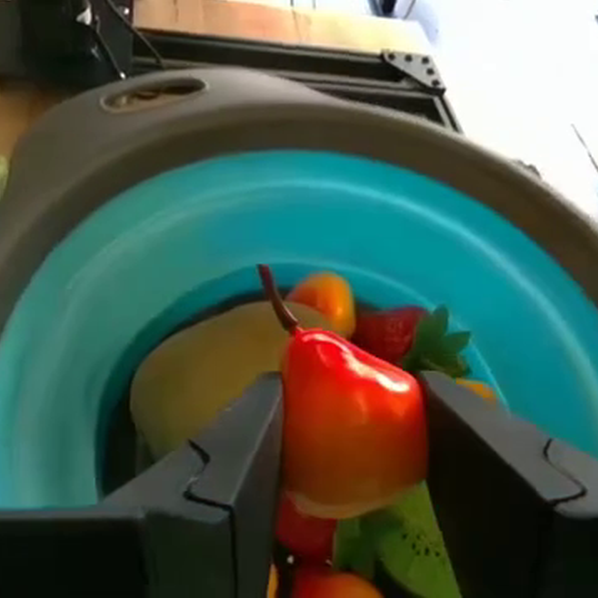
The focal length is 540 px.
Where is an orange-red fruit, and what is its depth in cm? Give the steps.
Location: (323, 289)
Edge pixels: (302, 281), (355, 315)
Apparent size = sqrt((355 - 302)^2 + (315 - 281)^2) = 63 px
Real size: about 2.3 cm
Depth = focal length * real size / apparent size = 540 * 2.3 / 63 = 19.7 cm
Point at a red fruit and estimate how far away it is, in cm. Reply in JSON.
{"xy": [386, 328], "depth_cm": 19.7}
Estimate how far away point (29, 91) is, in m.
0.464
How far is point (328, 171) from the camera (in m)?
0.191
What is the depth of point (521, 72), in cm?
242.8
